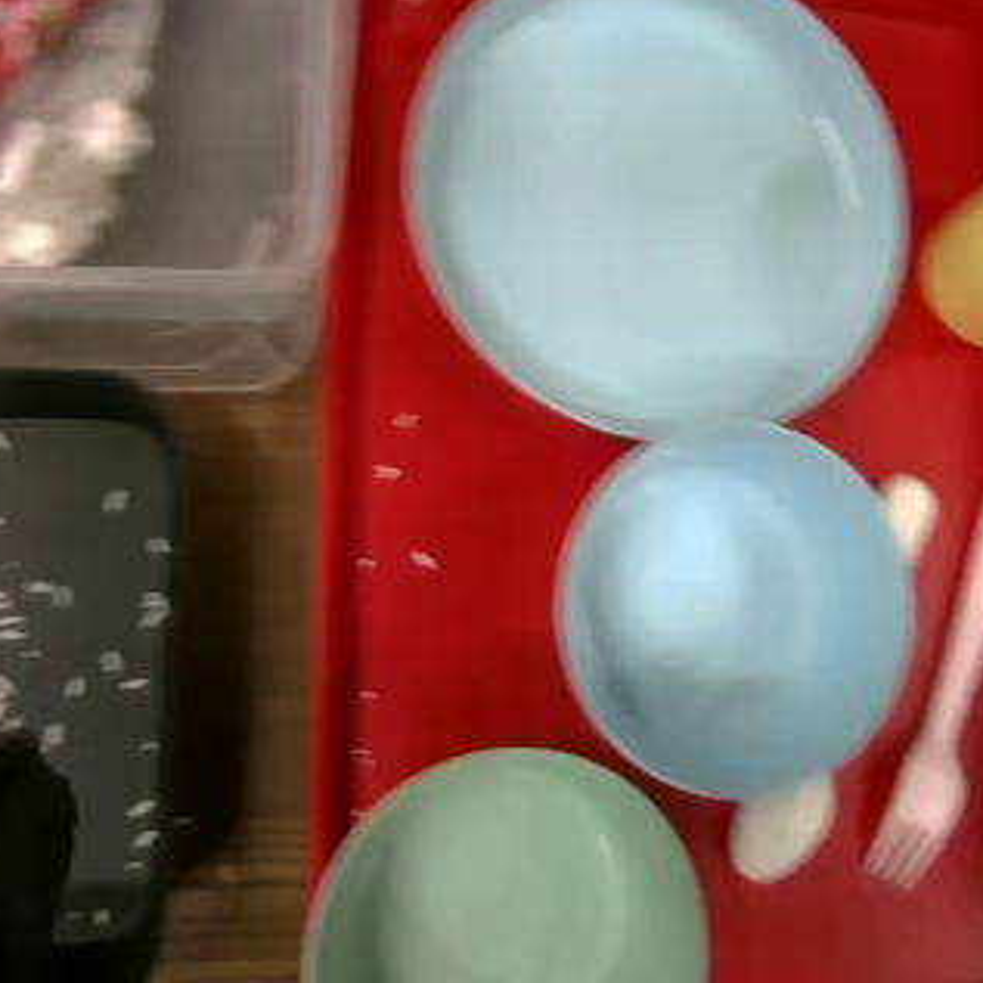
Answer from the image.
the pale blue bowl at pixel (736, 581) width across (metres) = 0.12
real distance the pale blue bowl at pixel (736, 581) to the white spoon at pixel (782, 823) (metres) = 0.09
